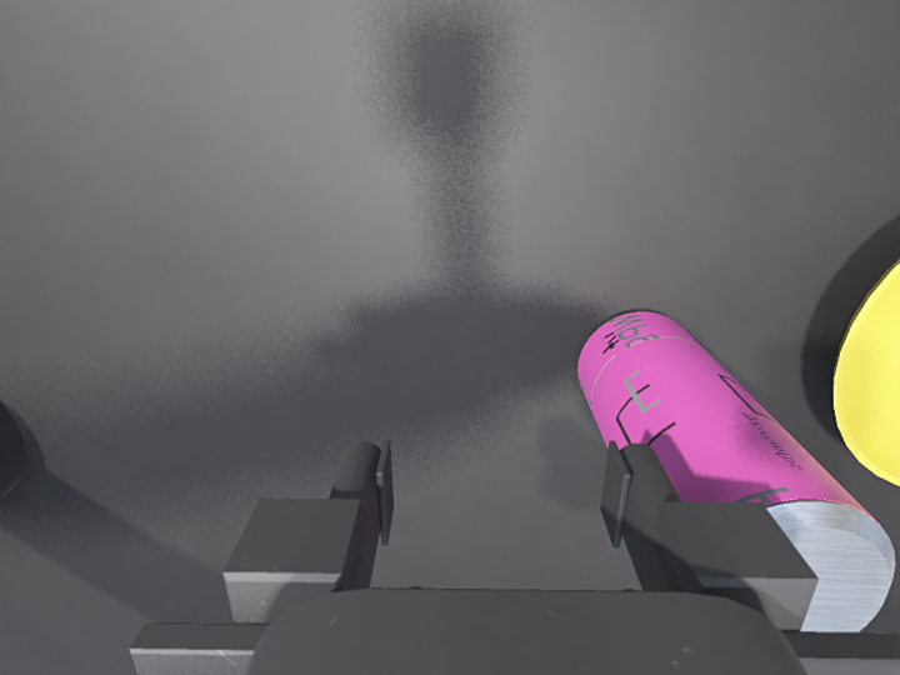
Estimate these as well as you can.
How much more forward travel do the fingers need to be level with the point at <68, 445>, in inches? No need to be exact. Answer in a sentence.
Ignoring sideways offset, the point at <68, 445> is ahead of the fingertips along the gripper's pointing direction by 4in.

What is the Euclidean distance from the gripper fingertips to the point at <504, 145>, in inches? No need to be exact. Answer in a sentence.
The distance separating the point at <504, 145> from the fingertips is 5in.

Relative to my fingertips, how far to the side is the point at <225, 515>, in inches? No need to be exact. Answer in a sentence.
The horizontal offset in the image from the tool tip to the point at <225, 515> is 5in left.

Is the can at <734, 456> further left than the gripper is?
No

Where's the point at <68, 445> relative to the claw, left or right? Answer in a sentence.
Compared with the jaws, the point at <68, 445> is off to the left.

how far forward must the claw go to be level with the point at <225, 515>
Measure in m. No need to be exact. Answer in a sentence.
For the fingertips to be even with the point at <225, 515>, the arm must advance 0.11m.

